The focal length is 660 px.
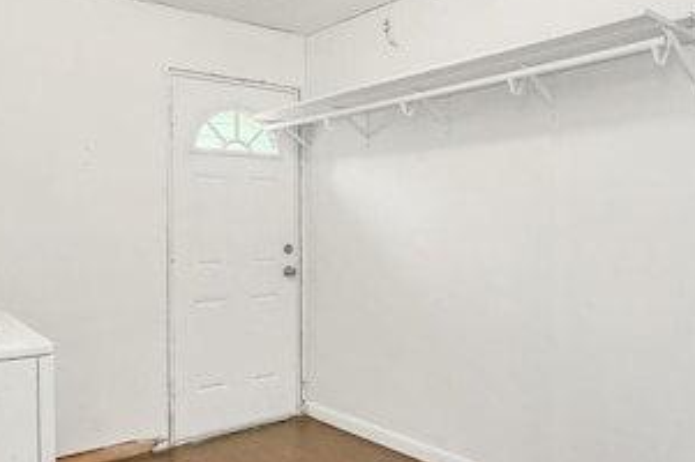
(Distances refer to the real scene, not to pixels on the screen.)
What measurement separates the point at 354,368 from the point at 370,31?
1.98 metres

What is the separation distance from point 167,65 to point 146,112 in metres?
0.30

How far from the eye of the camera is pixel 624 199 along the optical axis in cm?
264

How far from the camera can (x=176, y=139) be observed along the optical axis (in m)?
3.79

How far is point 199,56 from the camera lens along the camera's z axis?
12.7 feet

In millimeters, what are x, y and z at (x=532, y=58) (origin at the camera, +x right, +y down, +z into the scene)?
(771, -713, 2727)

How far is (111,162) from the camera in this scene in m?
3.59

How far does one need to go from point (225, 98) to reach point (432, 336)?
1.85 meters

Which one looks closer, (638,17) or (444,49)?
(638,17)

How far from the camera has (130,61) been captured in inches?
144

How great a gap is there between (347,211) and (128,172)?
1.25 metres

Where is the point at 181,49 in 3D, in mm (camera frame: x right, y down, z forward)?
(-936, -1029, 3817)

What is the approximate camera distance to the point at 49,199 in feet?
11.2

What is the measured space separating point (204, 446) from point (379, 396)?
40.4 inches

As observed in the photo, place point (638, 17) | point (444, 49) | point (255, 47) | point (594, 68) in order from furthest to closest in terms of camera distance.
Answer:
point (255, 47)
point (444, 49)
point (594, 68)
point (638, 17)

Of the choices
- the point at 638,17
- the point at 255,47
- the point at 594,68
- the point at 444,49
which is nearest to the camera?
the point at 638,17

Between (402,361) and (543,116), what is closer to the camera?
(543,116)

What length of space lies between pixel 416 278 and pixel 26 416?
214 cm

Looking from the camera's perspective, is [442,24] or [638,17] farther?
[442,24]

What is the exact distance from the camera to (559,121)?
2.86 meters

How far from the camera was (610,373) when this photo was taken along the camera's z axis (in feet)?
8.76

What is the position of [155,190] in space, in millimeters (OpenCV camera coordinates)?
(-1054, -223, 3723)

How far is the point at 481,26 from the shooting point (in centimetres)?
318
